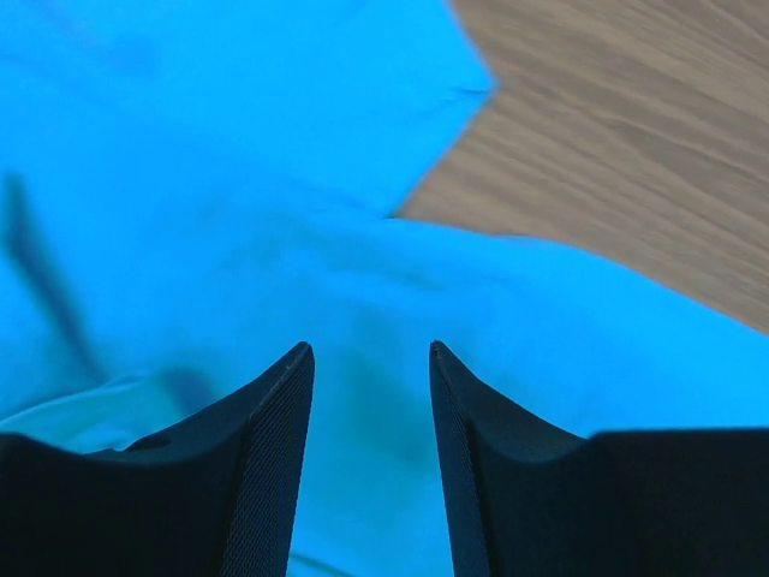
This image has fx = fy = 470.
Question: Would a 20 cm advance of the TCP along its approach vector fall short of the cloth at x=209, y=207?
Options: Yes | No
Answer: No

Question: Could you work out how far sideways the hand has to go to line up with the cloth?
Options: left by 6.6 cm | right by 6.6 cm
Answer: left by 6.6 cm

